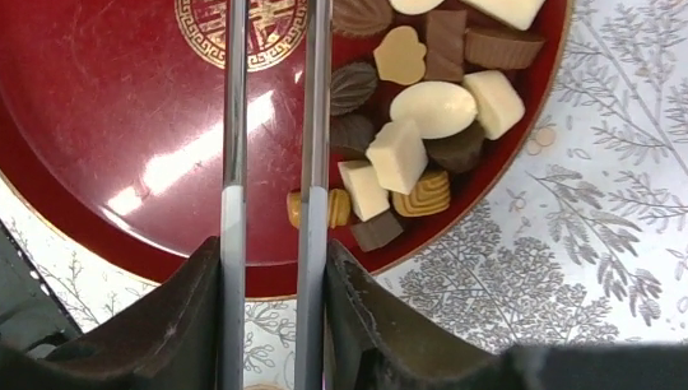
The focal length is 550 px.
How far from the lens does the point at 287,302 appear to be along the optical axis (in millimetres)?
312

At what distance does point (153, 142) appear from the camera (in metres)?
0.28

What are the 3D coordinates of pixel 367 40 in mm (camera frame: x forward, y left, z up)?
(274, -11, 77)

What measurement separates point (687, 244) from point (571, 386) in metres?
0.33

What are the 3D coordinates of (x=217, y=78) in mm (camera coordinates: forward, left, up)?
(278, 66, 60)

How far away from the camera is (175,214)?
0.29m

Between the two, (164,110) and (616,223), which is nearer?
(164,110)

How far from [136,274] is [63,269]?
0.200 feet

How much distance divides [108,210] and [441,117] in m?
0.18

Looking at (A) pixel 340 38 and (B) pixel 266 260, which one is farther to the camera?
(B) pixel 266 260

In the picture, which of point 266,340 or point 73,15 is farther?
point 266,340

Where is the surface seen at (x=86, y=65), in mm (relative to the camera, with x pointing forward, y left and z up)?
(273, 135, 68)

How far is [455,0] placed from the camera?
0.27 metres

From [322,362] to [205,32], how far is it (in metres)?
0.20

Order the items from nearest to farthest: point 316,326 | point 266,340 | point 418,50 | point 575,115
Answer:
point 316,326
point 418,50
point 575,115
point 266,340

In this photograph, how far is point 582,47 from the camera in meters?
0.29

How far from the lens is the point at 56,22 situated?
267 mm

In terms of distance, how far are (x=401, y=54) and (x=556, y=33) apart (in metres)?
0.07

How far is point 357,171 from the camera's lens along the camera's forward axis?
26.8cm

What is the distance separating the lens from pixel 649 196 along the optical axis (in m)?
0.31

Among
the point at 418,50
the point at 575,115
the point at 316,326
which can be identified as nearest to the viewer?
the point at 316,326

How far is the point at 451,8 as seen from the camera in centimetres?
26.7

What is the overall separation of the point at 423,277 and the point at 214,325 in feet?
0.70
